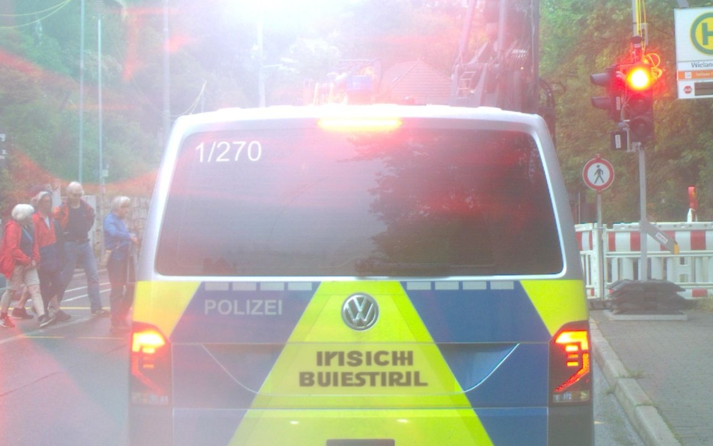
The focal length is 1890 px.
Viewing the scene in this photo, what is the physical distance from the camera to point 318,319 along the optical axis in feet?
23.0

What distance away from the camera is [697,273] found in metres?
24.0

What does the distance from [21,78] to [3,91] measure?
2.35 feet

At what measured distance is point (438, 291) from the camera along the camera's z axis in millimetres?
6984

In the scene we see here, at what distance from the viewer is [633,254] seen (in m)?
24.4

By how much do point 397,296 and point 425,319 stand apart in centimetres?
13

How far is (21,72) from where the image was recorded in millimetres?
43790

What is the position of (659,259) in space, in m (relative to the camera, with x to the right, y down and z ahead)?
(3.61, 0.44, 22.54)

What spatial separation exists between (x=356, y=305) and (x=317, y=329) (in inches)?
6.7

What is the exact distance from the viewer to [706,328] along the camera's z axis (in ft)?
69.2

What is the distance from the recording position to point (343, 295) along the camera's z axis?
699 centimetres

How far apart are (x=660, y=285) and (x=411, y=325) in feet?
57.2

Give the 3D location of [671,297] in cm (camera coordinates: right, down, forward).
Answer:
(401, 94, 2400)

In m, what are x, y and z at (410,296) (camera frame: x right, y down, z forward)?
(0.20, 0.27, 7.00)

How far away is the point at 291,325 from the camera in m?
7.00

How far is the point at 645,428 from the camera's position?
43.9ft

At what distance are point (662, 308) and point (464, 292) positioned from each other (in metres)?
15.5

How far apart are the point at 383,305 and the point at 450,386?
0.39 metres
